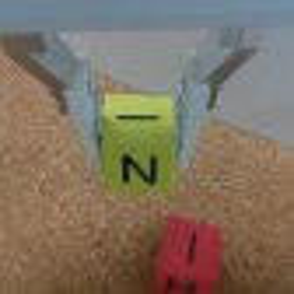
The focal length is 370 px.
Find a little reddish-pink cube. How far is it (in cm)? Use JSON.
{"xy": [190, 260], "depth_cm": 20.7}
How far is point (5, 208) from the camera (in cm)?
24.9
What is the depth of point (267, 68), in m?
0.39
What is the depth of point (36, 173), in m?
0.27
